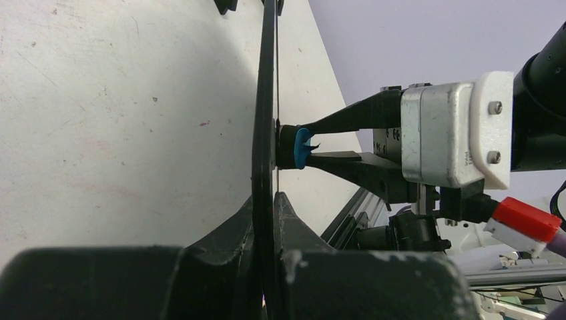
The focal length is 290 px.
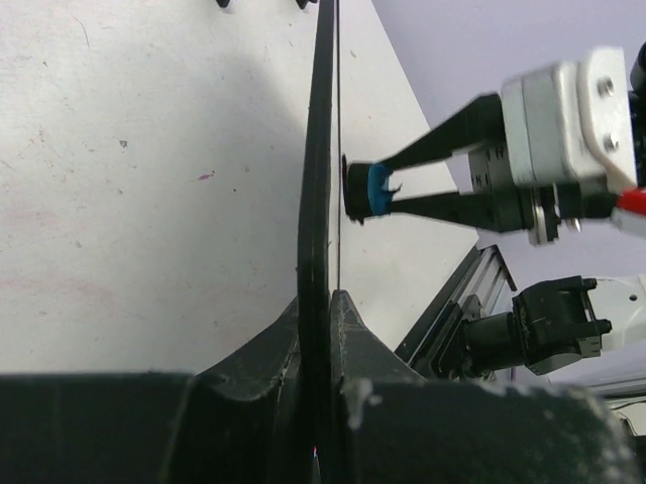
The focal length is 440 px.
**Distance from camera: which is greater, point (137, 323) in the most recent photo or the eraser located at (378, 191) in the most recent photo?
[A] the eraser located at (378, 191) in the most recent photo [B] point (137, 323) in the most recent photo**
A

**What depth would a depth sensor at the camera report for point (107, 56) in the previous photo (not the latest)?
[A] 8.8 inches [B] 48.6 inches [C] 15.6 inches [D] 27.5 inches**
A

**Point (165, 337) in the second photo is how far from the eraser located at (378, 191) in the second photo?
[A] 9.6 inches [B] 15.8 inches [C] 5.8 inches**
C

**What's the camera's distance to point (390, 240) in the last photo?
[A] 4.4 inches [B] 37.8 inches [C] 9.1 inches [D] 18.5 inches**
D

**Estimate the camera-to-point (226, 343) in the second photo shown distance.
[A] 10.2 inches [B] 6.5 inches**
A

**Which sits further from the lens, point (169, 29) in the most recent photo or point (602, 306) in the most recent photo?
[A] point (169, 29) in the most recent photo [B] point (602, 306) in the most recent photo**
B

